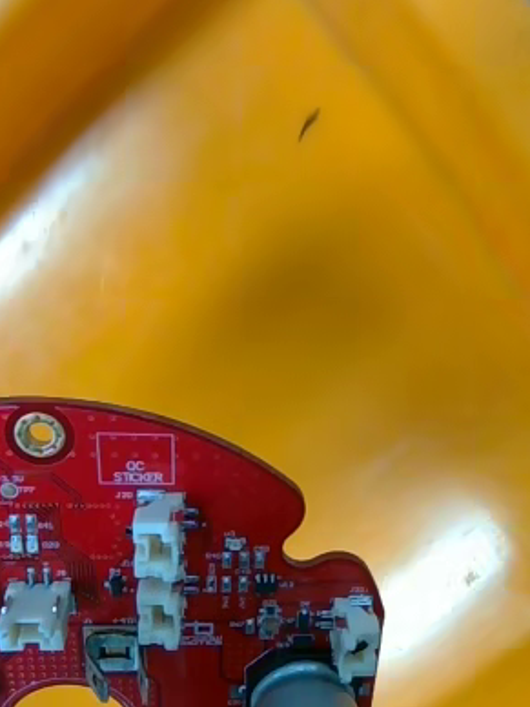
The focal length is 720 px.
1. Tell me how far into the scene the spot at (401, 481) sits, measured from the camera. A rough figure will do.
About 22 centimeters.
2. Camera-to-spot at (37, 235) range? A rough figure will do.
That's 20 centimeters.
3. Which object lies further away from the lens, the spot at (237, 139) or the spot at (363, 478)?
I think the spot at (363, 478).
